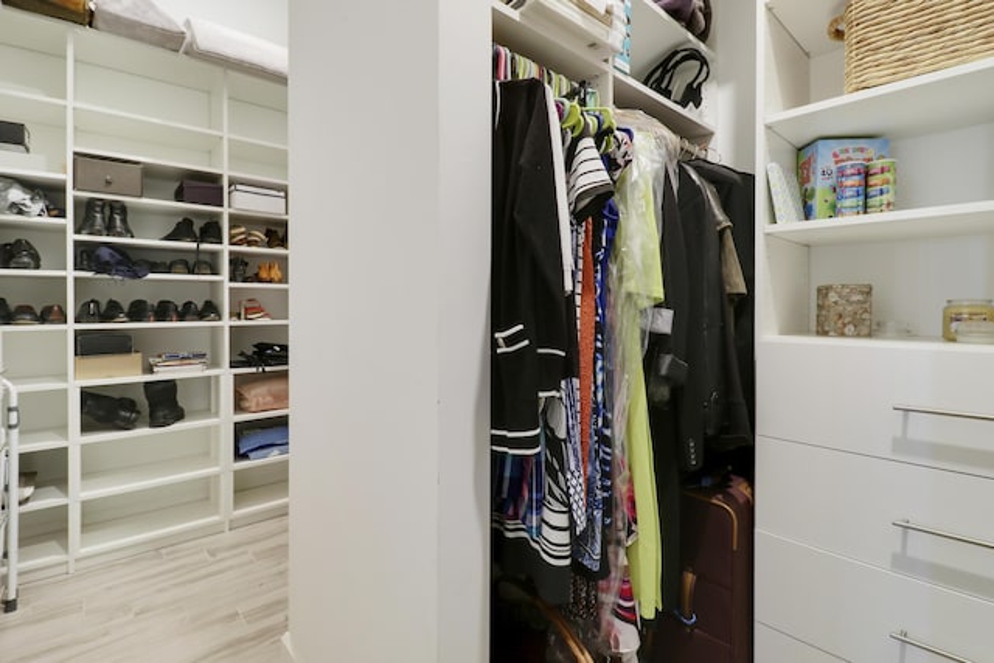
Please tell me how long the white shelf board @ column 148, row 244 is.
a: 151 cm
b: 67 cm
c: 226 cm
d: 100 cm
b

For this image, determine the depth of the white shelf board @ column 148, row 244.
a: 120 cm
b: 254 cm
b

